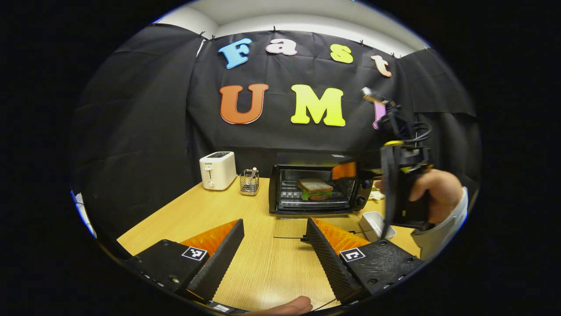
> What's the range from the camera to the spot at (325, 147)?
It's 77.2 centimeters away.
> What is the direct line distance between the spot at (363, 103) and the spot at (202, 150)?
Roughly 110.8 centimeters in a straight line.
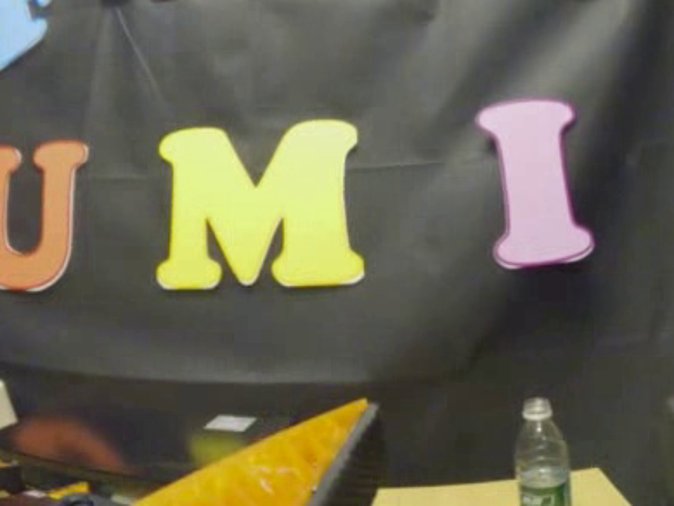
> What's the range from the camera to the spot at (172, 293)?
It's 93.3 centimeters away.
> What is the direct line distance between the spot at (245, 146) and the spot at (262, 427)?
Roughly 52.9 centimeters in a straight line.
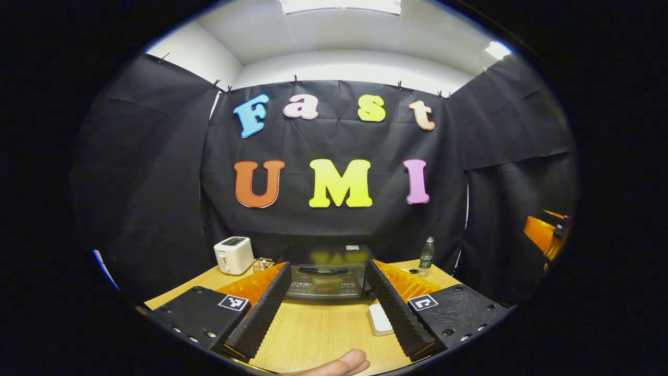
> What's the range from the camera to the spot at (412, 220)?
It's 84.9 centimeters away.
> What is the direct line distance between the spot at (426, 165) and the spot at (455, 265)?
Roughly 79.5 centimeters in a straight line.
